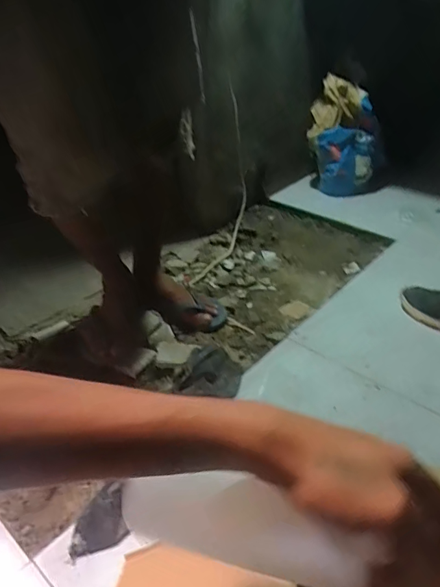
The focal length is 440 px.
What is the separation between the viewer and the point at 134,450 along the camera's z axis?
0.245 metres

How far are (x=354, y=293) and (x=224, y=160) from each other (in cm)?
68.8

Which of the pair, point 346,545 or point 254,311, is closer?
point 346,545

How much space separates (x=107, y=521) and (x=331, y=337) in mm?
567

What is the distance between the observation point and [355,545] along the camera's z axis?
0.757 ft

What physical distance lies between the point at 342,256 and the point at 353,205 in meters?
0.359

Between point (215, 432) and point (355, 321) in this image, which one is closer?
point (215, 432)

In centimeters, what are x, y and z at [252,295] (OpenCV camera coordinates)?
(8.6, 0.6, 119.0)

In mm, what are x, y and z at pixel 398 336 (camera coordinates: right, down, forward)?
(388, 94, 963)

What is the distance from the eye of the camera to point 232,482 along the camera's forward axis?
277 mm

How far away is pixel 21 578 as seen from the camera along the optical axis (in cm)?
58.1

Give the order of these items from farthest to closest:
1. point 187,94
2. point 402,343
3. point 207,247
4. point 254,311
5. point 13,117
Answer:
point 207,247 > point 254,311 > point 402,343 > point 187,94 > point 13,117

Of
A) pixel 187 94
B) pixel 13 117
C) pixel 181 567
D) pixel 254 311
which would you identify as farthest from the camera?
pixel 254 311

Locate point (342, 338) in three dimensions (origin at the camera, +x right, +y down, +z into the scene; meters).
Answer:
(0.266, 0.098, 0.958)

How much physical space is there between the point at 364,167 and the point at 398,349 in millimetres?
902

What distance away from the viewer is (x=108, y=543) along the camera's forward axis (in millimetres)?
608

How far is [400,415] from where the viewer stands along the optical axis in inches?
31.50

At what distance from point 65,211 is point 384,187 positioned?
130.2 centimetres

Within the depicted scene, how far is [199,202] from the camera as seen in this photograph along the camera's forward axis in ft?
5.248

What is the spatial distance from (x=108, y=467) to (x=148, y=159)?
726 mm

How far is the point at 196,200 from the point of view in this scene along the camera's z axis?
1.590 metres

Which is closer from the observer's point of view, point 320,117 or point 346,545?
point 346,545

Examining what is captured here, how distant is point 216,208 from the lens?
1660 millimetres
